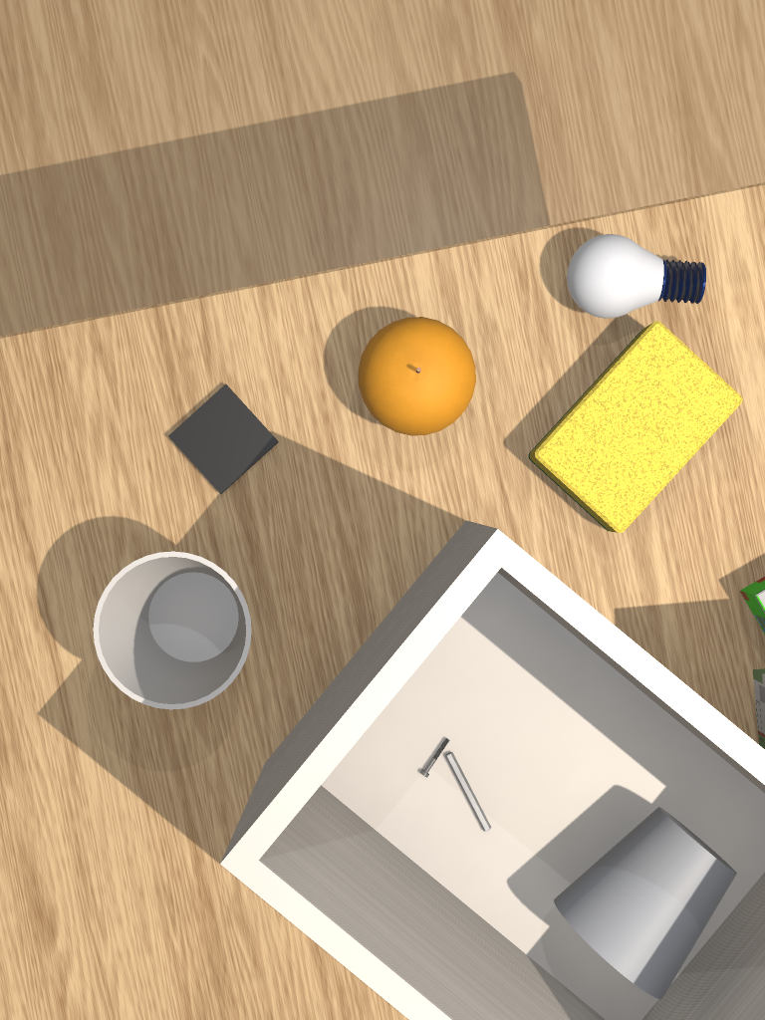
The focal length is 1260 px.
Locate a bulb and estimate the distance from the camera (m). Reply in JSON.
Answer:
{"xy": [629, 277], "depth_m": 0.747}

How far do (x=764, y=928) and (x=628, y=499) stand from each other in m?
0.267

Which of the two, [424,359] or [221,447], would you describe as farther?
[221,447]

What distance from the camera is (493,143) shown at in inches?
66.42

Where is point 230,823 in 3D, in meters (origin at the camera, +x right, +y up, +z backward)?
(-0.096, -0.199, -0.799)

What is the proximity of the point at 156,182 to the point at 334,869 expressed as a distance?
123.9cm

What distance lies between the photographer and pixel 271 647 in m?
0.798

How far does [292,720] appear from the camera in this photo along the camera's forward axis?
79.8 cm

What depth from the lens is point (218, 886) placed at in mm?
799

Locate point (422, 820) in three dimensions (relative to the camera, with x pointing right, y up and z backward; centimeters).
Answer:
(2.6, -19.6, -79.6)

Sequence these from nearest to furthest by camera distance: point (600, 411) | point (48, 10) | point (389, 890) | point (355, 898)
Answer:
1. point (355, 898)
2. point (389, 890)
3. point (600, 411)
4. point (48, 10)

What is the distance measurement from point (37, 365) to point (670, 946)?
51.9 cm

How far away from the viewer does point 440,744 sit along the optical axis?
795mm

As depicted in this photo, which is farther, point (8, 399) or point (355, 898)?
point (8, 399)

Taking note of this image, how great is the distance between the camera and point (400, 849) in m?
0.796

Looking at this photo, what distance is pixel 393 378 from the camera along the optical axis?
0.732 metres

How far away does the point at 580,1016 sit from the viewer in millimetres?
758

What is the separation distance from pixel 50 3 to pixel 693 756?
137.8cm
